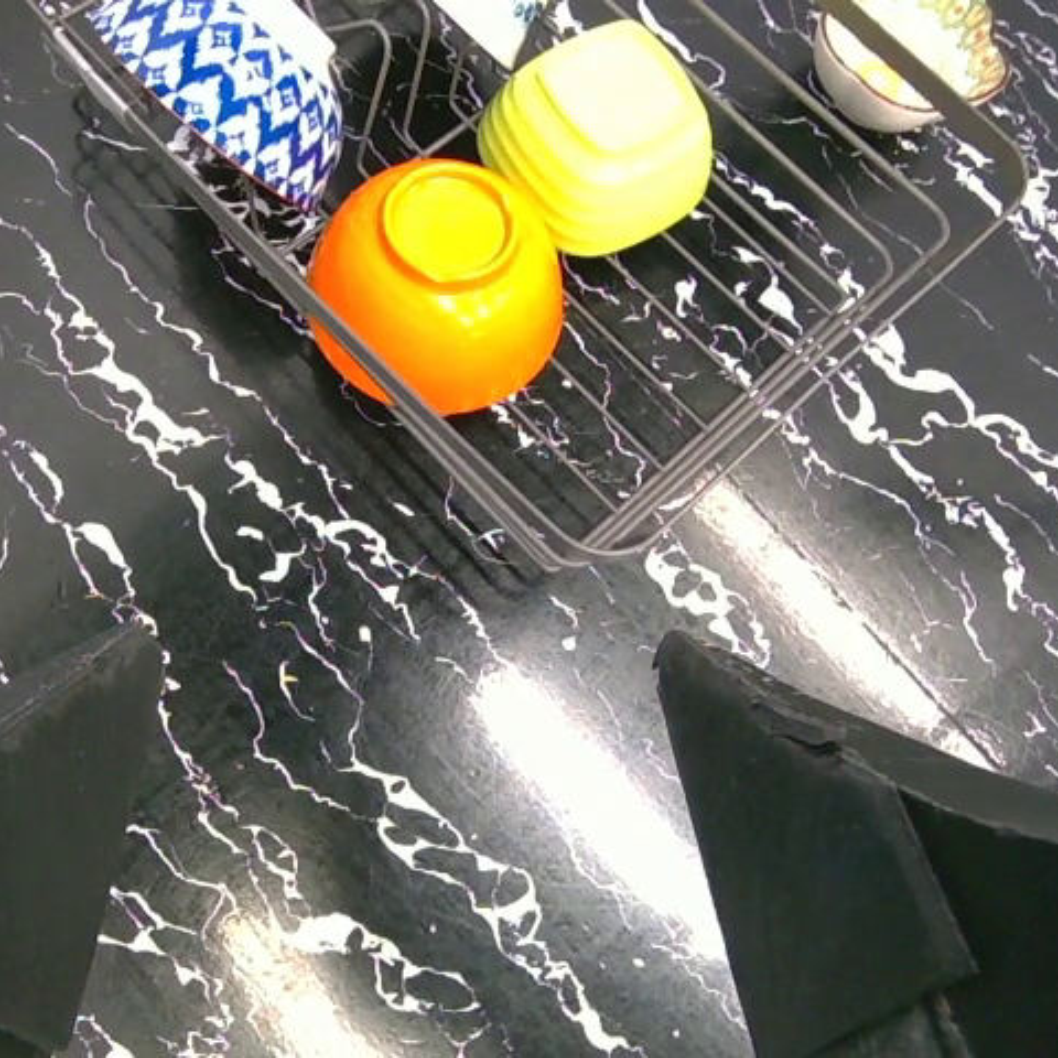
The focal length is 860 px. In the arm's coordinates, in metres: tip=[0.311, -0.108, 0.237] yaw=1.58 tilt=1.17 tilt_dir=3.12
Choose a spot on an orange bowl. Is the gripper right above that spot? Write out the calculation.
Orange bowl: at (437, 258)
Going straight down, the gripper lands at: (380, 739)
Error right in the picture ≈ 0.016 m
Error up in the picture ≈ 0.179 m
Picture right, in the arm's axes = (cos(yaw), sin(yaw)) = (cos(1.58), sin(1.58)) = (-0.009, 1.000)
Picture up, in the arm's axes = (-sin(yaw), cos(yaw)) = (-1.000, -0.009)
Move = error right × picture right + error up × picture up = 0.016 × (-0.009, 1.000) + 0.179 × (-1.000, -0.009) = (-0.179, 0.014) m
New position = tip + move = (0.311, -0.108) + (-0.179, 0.014) = (0.132, -0.094) m
Length of the move = √((-0.179)² + 0.014²) = 0.180 m
Lined up (within 0.02 m)? 0.180 ≥ 0.02, so no
